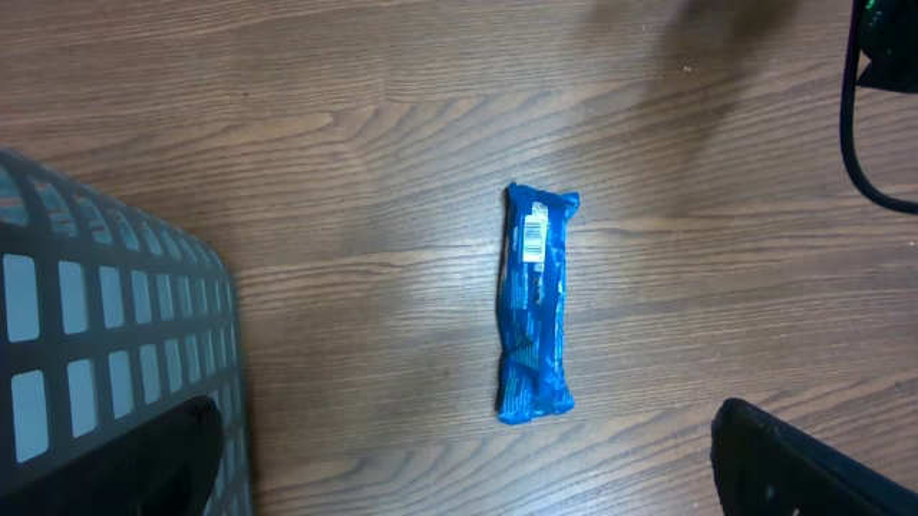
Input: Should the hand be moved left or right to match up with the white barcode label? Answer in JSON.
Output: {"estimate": "right"}
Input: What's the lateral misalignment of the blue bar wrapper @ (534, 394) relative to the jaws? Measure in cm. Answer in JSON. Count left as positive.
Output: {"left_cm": -5.8}
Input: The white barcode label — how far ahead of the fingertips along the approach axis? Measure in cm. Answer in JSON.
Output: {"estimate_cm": 27.5}
